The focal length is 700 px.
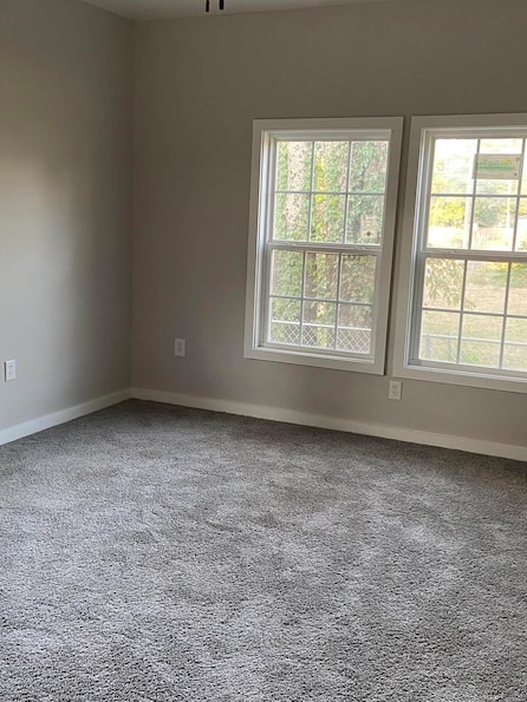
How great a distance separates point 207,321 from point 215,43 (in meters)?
1.80

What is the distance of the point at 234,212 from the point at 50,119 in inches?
49.2

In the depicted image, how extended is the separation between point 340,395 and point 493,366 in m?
0.95

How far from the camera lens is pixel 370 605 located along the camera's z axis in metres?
2.50

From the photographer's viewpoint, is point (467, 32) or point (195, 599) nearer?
point (195, 599)

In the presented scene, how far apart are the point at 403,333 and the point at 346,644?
7.46 ft

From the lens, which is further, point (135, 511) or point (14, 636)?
point (135, 511)

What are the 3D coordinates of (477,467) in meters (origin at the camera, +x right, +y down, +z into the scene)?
(1.19, 0.65, 3.88)

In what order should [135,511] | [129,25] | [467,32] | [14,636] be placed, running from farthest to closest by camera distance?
1. [129,25]
2. [467,32]
3. [135,511]
4. [14,636]

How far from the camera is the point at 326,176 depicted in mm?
4342

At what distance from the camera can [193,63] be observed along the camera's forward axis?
14.8 feet

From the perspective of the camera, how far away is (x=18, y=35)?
3804mm

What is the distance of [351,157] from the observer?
168 inches

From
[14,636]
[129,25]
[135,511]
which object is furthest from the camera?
[129,25]

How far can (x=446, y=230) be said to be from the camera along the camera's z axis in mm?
4074

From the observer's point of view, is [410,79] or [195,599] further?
[410,79]

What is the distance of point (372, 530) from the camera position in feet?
10.1

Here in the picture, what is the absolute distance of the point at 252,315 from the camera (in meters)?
4.61

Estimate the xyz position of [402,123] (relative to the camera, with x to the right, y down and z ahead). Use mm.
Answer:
(802, -1317, 4010)

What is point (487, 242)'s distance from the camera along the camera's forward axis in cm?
399

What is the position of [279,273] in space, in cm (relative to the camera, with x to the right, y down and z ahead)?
(10, -51, 457)

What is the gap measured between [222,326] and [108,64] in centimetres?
185

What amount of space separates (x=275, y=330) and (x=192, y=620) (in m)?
2.52
